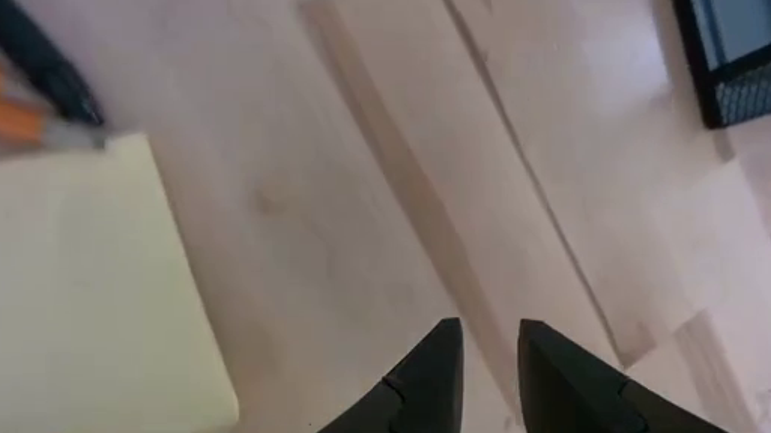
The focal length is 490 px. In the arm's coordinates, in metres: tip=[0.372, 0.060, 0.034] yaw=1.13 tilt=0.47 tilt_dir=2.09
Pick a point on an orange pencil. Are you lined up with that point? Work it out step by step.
Orange pencil: at (6, 121)
Where the gripper would land: (446, 324)
Error right in the picture ≈ -0.112 m
Error up in the picture ≈ 0.051 m
Picture right, in the arm's axes = (cos(yaw), sin(yaw)) = (cos(1.13), sin(1.13)) = (0.427, 0.904)
Picture up, in the arm's axes = (-sin(yaw), cos(yaw)) = (-0.904, 0.427)
Move = error right · picture right + error up · picture up = -0.112 · (0.427, 0.904) + 0.051 · (-0.904, 0.427) = (-0.094, -0.079) m
New position = tip + move = (0.372, 0.060) + (-0.094, -0.079) = (0.278, -0.019) m
Distance to move = √((-0.094)² + (-0.079)²) = 0.123 m
Lined up (within 0.02 m)? 0.123 ≥ 0.02, so no
